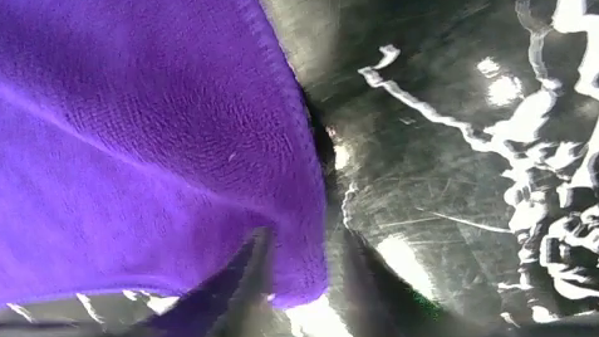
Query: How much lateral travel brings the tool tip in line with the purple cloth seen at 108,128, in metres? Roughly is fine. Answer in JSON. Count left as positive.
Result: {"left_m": 0.06}
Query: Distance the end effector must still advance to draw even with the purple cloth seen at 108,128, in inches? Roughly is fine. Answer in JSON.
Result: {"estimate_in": 1}
